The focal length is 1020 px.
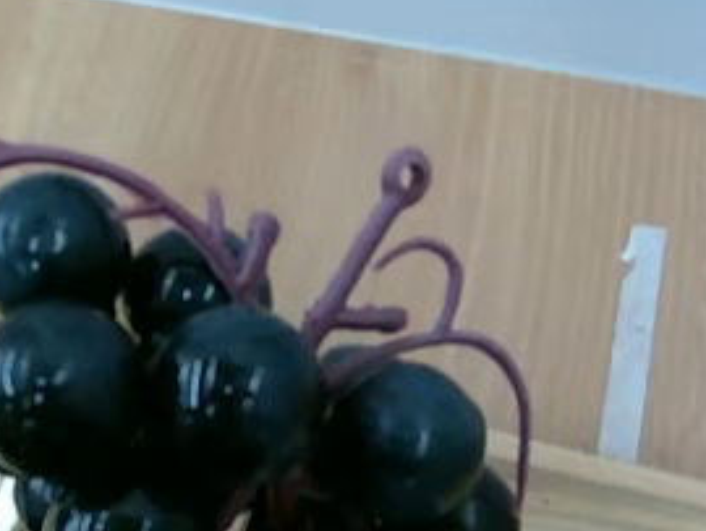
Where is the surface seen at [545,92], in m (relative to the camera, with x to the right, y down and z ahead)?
(0.070, -0.063, 0.383)

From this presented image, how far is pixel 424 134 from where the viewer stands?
1.232 feet

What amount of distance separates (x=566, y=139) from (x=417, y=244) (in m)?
0.071

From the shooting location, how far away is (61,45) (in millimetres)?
397

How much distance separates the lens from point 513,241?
1.166ft

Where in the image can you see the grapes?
(200, 451)

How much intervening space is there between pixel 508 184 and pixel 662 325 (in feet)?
0.237

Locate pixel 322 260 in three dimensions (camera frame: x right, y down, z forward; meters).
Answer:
(-0.011, -0.001, 0.353)

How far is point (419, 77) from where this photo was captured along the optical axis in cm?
38.7

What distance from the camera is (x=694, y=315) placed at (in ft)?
1.122

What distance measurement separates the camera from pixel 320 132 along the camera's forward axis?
0.377m

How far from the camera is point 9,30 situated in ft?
1.315

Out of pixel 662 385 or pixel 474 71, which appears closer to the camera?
pixel 662 385

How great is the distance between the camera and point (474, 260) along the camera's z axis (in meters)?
0.352

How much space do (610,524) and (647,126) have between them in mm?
149

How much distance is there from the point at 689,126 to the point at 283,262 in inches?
6.05
